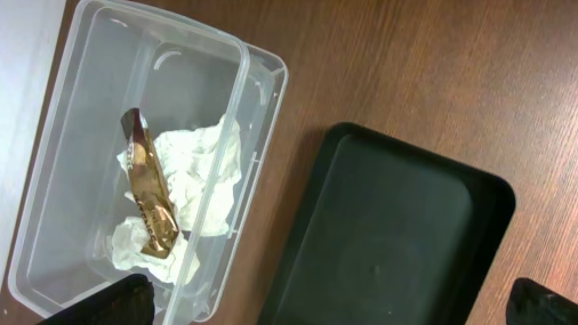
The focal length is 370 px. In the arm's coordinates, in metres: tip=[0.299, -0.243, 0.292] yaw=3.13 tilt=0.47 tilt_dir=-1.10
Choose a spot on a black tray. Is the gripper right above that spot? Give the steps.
Black tray: pixel (403, 217)
Going straight down, the gripper lands at: (395, 191)
Gap right in the picture ≈ 0.008 m
Gap up in the picture ≈ -0.027 m
Picture right, in the arm's axes = (cos(yaw), sin(yaw)) = (cos(3.13), sin(3.13)) = (-1.000, 0.012)
Picture up, in the arm's axes = (-sin(yaw), cos(yaw)) = (-0.012, -1.000)
Move = gap right × picture right + gap up × picture up = 0.008 × (-1.000, 0.012) + (-0.027) × (-0.012, -1.000) = (-0.008, 0.027) m
New position = tip + move = (0.299, -0.243) + (-0.008, 0.027) = (0.291, -0.216) m
Length of the move = √((-0.008)² + 0.027²) = 0.028 m
Lined up (within 0.02 m)? 0.028 ≥ 0.02, so no
